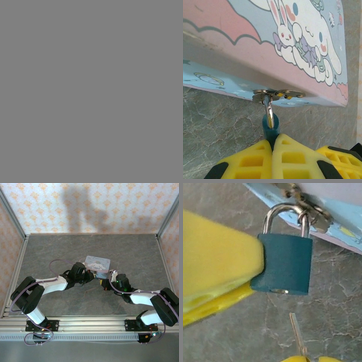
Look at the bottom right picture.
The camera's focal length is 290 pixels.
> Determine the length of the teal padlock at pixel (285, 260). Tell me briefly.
About 4.1 cm, I think.
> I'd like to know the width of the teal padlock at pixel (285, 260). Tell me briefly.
The teal padlock at pixel (285, 260): about 2.0 cm.
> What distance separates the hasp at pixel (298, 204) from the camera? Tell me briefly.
13.2 cm or so.
